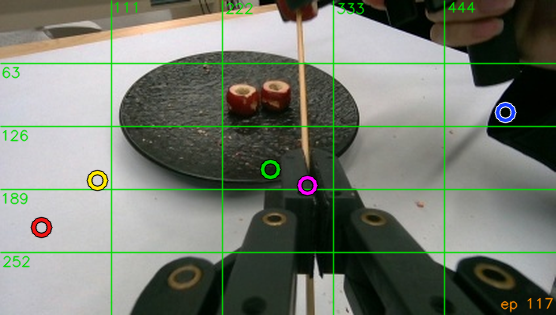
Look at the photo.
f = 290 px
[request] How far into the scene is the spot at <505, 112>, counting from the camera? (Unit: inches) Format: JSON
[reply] {"value_in": 8.8}
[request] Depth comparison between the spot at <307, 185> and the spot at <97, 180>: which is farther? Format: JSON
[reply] {"value": "spot at <97, 180>"}
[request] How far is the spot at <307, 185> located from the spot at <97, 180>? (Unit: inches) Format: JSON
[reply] {"value_in": 7.3}
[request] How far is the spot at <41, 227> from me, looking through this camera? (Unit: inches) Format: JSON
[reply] {"value_in": 6.9}
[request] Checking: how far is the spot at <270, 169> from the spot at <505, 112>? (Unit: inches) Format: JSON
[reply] {"value_in": 7.6}
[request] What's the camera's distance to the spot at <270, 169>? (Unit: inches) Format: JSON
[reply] {"value_in": 8.1}
